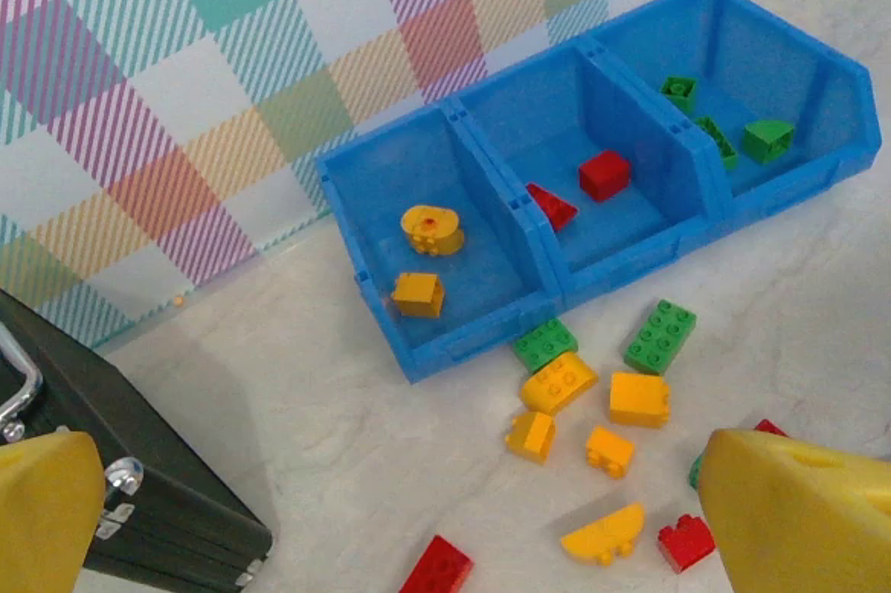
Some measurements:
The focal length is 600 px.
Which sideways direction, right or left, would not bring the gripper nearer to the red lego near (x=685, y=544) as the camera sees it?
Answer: left
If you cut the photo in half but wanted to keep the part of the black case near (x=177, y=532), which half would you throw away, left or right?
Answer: right
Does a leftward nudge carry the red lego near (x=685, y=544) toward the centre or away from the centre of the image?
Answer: toward the centre
